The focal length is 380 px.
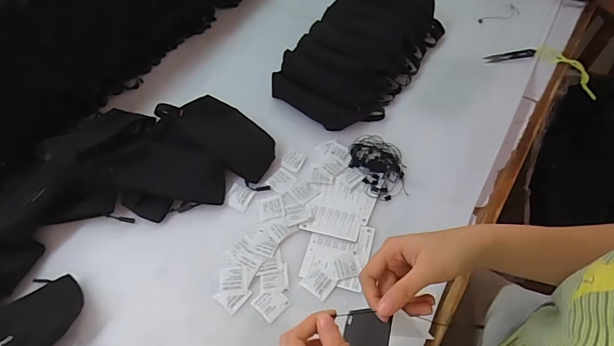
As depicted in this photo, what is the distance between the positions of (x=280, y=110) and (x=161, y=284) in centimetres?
35.9

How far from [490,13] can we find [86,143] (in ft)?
2.77

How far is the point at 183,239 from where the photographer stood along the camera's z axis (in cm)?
58.6

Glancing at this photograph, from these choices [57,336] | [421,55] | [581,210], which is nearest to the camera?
[57,336]

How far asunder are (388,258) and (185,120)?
443 mm

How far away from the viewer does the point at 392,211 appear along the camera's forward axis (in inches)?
23.58

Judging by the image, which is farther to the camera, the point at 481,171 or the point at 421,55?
the point at 421,55

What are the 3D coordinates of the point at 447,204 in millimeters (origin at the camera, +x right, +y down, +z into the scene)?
(222, 50, 608)

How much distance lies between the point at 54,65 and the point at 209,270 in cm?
43.8

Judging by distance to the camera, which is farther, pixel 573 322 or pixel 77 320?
pixel 77 320

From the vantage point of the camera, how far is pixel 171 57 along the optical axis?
32.86 inches

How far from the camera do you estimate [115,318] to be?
53.1cm

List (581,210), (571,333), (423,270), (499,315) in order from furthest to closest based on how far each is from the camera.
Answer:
(581,210) → (499,315) → (423,270) → (571,333)

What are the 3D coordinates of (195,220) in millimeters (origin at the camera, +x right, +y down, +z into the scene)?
(-175, 75, 602)

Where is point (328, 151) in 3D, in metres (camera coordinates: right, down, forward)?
(0.038, -0.038, 0.661)

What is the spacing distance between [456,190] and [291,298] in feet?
1.02

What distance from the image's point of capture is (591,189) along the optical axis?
912mm

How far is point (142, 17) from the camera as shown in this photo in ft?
2.56

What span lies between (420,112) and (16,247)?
697mm

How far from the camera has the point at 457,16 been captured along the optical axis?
844mm

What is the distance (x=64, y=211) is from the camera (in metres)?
0.61

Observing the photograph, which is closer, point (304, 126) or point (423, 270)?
point (423, 270)

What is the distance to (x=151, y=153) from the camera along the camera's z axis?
0.62 meters
